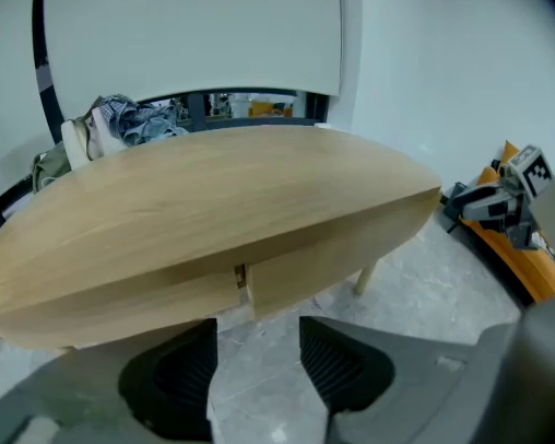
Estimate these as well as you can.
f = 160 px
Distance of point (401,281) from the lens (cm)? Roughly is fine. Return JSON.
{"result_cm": 59}
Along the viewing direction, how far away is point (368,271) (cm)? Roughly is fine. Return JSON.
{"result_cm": 48}
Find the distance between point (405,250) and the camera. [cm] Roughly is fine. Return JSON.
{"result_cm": 74}
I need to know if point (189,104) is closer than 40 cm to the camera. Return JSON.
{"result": false}
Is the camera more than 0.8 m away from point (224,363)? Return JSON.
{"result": false}
